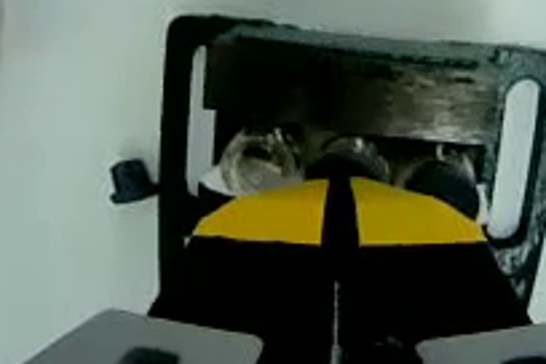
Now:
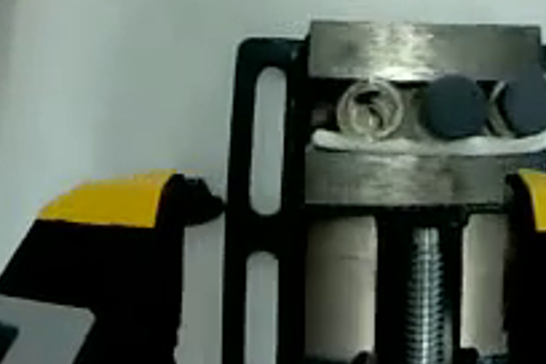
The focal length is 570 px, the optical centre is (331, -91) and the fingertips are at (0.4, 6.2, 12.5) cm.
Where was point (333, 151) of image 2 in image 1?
[227, 191]
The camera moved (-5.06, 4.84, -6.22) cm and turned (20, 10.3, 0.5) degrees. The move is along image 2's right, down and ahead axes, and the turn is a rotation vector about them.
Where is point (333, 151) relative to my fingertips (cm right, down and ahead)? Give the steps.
Same point in image 1: (227, 191)
Lens distortion: large, but it mostly cancels out here
Without the rotation = (227, 191) rotated by (-20, -10.3, -0.5) degrees = (68, 540)
Shift in y = 540 - 151 = 389 px
Pixels from centre = 540 - (-91) = 631 px
Depth = (focal length · move down - pixels from centre · move ahead) / shift = (570 · 4.84 - 631 · (-6.22)) / 389 = (2758.8 - (-3924.82)) / 389 = 6683.62 / 389 = 17.2 cm
Right of the camera ≈ 0.0 cm
Down from the camera ≈ 7.8 cm
Offset = (right, down, depth) - fingertips = (0.0, 7.8, 17.2) - (0.4, 6.2, 12.5) = (-0.4, 1.6, 4.7) cm
If I closed now, would that point be between the fingertips? no
